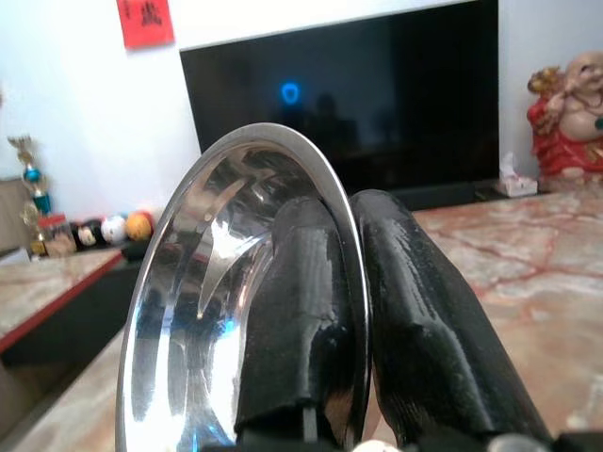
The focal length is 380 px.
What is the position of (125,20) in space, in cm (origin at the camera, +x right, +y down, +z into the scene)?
(-64.8, -74.9, 141.2)

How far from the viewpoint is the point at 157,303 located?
0.578 feet

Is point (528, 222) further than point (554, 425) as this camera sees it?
Yes

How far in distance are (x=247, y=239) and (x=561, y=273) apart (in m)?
0.472

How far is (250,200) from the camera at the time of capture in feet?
0.537

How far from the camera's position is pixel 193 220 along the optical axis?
173 millimetres

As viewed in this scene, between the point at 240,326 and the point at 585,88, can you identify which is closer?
the point at 240,326

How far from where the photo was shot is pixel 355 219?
0.079m

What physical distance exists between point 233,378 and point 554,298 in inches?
16.29

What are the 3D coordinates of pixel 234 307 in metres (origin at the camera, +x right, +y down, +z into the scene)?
(-0.030, 0.041, 0.175)

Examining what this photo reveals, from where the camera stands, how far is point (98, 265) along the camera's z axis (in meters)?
0.846

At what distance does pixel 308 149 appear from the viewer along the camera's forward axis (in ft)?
0.335

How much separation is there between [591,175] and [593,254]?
3.000 ft

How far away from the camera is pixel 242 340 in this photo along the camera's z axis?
0.170 metres

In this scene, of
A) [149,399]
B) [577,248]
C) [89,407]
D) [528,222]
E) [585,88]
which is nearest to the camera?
[149,399]

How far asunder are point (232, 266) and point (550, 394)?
293mm

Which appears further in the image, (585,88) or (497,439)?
(585,88)

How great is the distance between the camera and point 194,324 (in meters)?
0.177

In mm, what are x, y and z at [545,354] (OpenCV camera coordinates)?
(230, 125, 346)

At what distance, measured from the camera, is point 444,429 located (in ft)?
0.224

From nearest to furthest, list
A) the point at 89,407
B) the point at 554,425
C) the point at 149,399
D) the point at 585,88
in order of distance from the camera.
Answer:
the point at 149,399
the point at 554,425
the point at 89,407
the point at 585,88

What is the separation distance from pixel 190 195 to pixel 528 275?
47.7 cm

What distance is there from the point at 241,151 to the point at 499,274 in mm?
471
